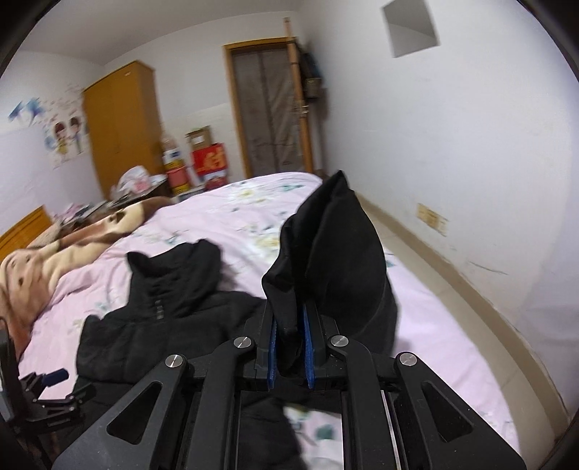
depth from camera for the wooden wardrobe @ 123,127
1.7 meters.

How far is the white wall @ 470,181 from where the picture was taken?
0.7 meters.

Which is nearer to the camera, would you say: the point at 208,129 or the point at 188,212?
The point at 188,212.

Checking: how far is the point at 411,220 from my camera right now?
1.2 meters.

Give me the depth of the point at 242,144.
2.6 meters.

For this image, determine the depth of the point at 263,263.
0.5 meters.

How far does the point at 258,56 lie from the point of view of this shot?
2.2 meters.

